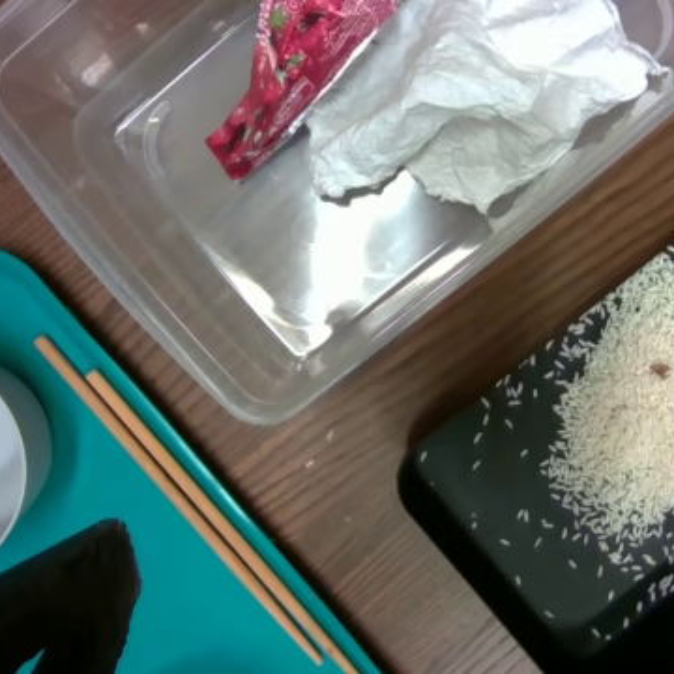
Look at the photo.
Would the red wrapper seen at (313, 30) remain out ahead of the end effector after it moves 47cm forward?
no
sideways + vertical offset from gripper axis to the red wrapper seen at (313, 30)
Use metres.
You'd move 0.054m left and 0.083m up.
